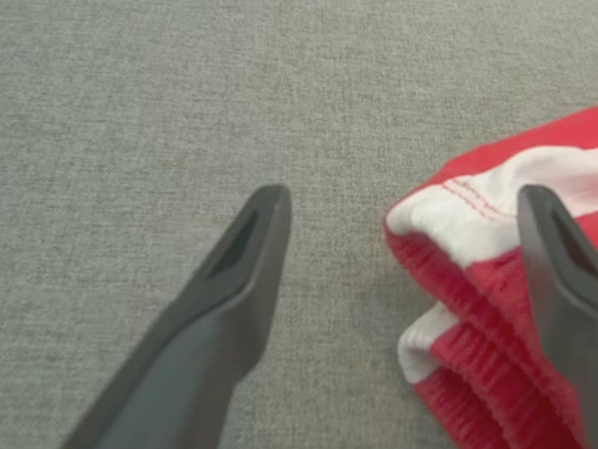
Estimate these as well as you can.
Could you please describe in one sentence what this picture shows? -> Two dark gripper fingers are positioned over a grey surface, with a piece of red and white cloth on the right side.
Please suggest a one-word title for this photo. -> Gripper
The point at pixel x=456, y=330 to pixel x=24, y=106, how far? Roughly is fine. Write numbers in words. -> Fifteen centimetres.
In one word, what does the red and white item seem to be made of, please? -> Fabric
